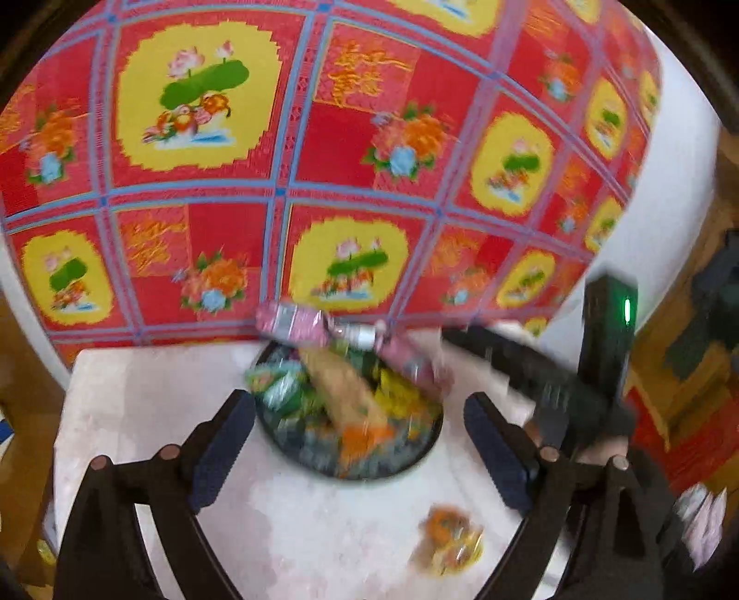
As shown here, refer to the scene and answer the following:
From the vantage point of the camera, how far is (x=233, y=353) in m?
0.258

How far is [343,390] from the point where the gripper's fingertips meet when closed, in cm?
7.6

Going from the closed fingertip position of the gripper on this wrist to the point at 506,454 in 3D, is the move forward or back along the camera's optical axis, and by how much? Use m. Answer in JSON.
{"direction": "back", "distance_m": 0.059}

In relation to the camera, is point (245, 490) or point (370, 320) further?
point (370, 320)

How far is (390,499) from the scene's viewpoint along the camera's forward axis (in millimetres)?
193

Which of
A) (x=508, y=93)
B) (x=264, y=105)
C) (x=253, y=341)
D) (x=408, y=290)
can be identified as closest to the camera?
(x=264, y=105)

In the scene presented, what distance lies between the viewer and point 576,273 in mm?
423

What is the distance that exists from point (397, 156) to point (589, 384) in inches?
8.68

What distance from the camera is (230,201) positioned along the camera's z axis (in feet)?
0.603

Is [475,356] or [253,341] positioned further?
[253,341]

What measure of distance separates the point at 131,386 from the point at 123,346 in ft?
0.218

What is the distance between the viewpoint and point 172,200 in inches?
6.44

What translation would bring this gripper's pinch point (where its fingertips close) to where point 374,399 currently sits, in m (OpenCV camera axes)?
(0.014, 0.034, 0.091)

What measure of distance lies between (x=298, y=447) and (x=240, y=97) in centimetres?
25.2

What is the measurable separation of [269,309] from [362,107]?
0.544 feet

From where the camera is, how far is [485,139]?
20.1 centimetres

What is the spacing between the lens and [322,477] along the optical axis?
19.5 centimetres

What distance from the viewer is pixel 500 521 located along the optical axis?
0.614 ft

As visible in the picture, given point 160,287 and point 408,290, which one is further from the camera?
point 408,290

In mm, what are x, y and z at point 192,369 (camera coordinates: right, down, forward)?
(-156, 52, 231)

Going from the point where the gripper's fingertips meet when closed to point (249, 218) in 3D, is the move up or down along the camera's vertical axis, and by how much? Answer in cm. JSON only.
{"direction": "up", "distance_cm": 10.9}

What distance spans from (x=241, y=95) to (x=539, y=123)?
27.3cm

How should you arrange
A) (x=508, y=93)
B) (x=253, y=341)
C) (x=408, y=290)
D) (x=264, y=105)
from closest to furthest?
(x=264, y=105)
(x=508, y=93)
(x=253, y=341)
(x=408, y=290)

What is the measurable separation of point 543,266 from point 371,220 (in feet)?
1.017

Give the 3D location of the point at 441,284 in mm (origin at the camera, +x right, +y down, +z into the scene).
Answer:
(100, -36, 328)

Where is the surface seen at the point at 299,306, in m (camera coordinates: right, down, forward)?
(-0.045, -0.006, 0.214)

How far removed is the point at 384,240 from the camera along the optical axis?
0.845ft
